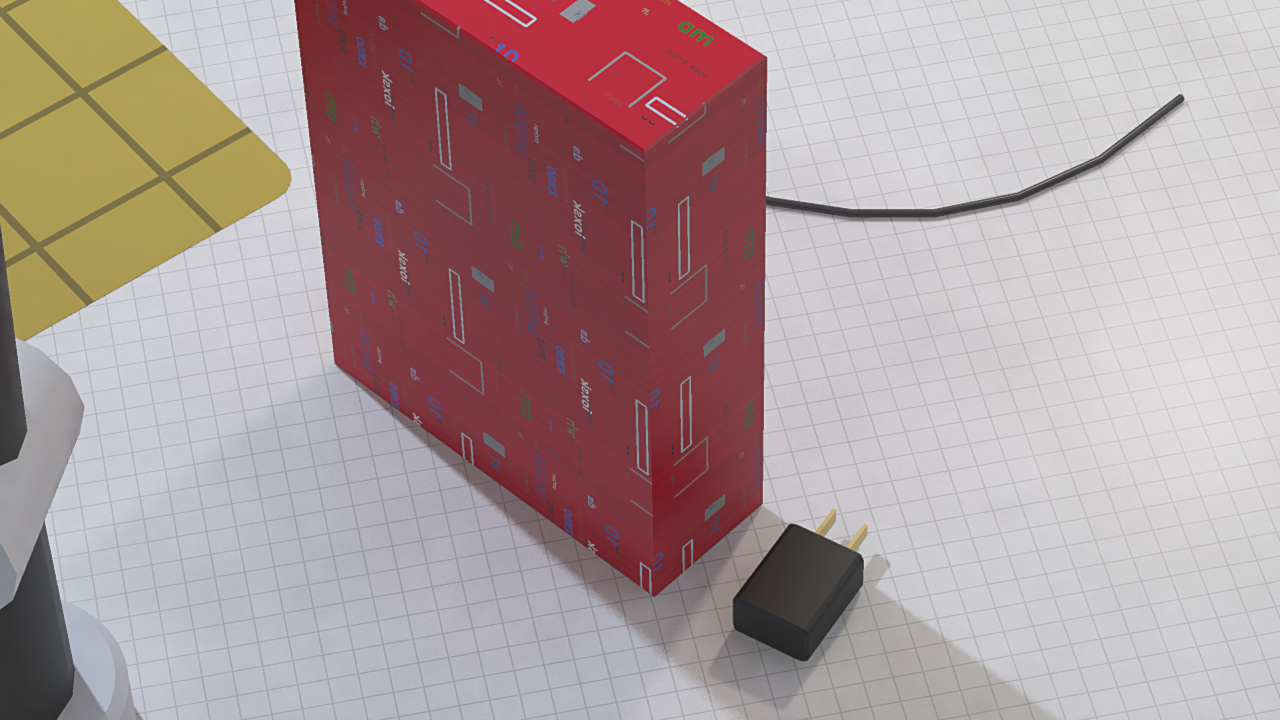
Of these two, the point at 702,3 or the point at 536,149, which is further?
the point at 702,3

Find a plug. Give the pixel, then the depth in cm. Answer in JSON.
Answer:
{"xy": [800, 589], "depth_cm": 140.6}

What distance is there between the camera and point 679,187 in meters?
1.286

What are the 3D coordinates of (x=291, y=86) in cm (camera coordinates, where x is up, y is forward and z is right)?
(10.7, 159.7, -13.6)

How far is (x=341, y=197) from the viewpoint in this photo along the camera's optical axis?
1.419 m

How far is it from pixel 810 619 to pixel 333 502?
0.183m

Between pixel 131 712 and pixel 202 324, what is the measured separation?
0.634ft

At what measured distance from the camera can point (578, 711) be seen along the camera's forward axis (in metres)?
1.397

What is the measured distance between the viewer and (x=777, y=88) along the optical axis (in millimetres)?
1591

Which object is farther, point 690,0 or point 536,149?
point 690,0

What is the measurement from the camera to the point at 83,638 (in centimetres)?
137.7

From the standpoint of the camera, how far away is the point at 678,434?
137.6cm

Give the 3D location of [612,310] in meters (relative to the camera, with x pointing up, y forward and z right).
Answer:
(0.016, 1.330, -0.009)

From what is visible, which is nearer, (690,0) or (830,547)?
(830,547)

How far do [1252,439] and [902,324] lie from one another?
0.136 meters

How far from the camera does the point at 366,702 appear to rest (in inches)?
55.15

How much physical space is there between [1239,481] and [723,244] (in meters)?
0.242

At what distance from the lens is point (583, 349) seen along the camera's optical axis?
4.459 feet
